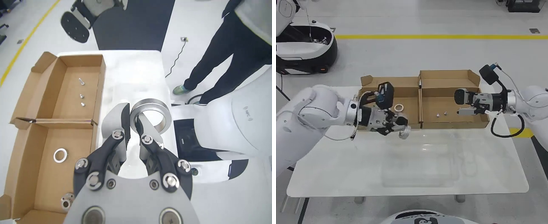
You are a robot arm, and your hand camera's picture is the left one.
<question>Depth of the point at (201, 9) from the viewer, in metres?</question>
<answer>In this image, the depth of the point at (201, 9) is roughly 2.207 metres.</answer>
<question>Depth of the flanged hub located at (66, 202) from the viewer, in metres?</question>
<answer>In this image, the depth of the flanged hub located at (66, 202) is roughly 0.303 metres.</answer>
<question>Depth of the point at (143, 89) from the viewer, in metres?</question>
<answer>In this image, the depth of the point at (143, 89) is roughly 0.468 metres.</answer>
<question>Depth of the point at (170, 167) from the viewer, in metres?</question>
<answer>In this image, the depth of the point at (170, 167) is roughly 0.067 metres.</answer>
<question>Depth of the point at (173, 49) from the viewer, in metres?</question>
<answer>In this image, the depth of the point at (173, 49) is roughly 1.609 metres.</answer>
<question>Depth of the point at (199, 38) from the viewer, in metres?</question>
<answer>In this image, the depth of the point at (199, 38) is roughly 1.758 metres.</answer>
